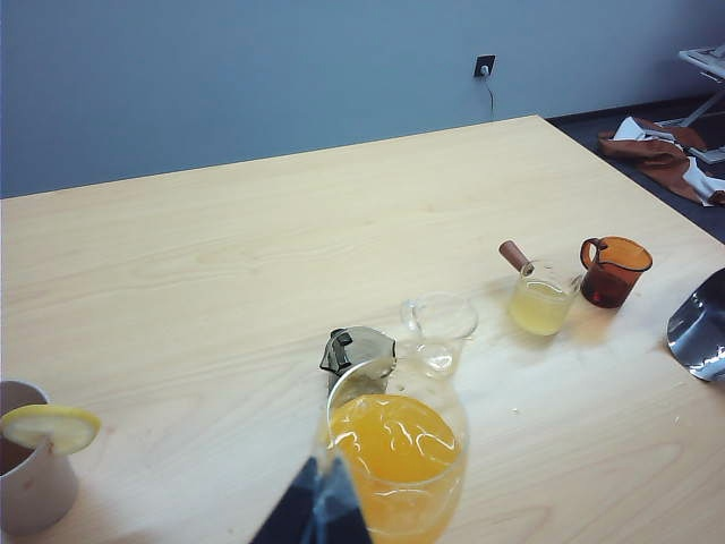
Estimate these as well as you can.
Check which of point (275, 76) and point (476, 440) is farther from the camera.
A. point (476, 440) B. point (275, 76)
B

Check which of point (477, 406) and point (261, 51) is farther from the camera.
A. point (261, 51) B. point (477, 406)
A

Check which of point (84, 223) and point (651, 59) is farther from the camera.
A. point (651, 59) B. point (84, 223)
A

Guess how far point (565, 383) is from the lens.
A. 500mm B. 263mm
A

